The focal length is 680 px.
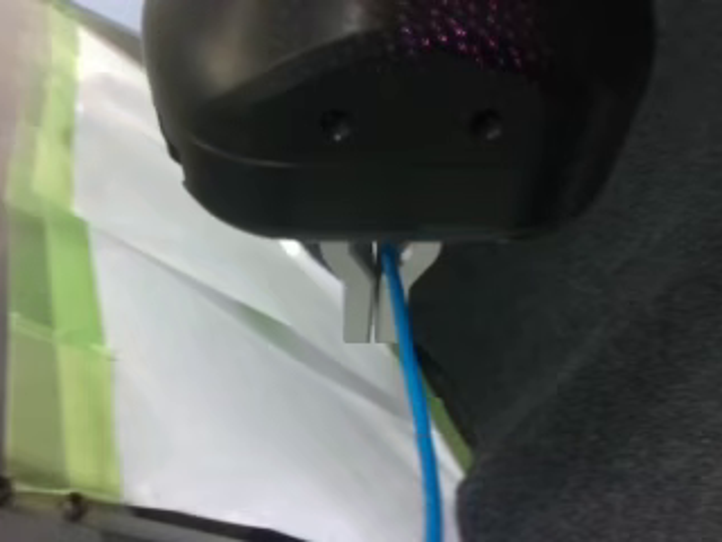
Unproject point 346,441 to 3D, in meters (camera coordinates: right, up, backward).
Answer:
(-0.010, -0.120, -0.480)

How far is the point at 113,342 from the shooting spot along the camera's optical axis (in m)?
0.35

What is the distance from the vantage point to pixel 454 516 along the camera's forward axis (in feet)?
1.75

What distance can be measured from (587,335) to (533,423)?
0.399 feet

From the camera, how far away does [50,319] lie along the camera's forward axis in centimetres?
32.6

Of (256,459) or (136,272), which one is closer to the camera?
(256,459)

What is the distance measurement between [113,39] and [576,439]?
65.2 centimetres

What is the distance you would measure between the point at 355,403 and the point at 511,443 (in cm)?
12.6

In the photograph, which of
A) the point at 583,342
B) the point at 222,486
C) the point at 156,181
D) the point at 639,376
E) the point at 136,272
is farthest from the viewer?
the point at 583,342

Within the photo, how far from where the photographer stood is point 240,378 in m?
0.43

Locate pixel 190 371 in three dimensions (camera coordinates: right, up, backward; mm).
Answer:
(-98, -58, -388)

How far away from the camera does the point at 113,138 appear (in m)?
0.57

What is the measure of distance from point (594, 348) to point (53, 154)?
0.43m

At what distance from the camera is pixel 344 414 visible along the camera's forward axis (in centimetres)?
51.3

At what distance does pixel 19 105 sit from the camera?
1.554 feet

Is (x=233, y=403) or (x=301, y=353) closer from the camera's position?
(x=233, y=403)

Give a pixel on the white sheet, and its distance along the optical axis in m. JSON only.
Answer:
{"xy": [208, 407], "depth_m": 0.373}

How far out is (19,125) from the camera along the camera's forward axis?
0.45 metres
